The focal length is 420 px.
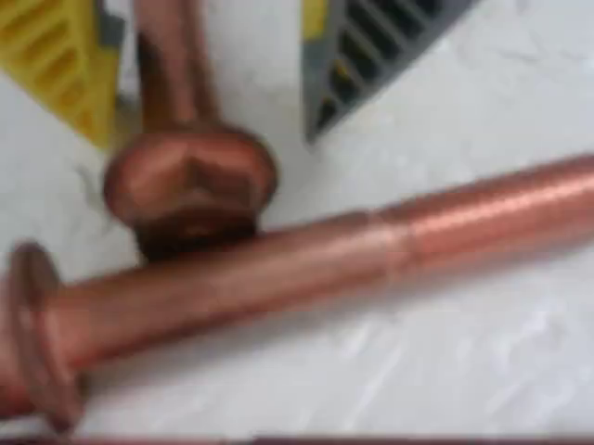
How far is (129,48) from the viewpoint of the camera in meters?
0.123

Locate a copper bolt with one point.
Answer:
(186, 176)
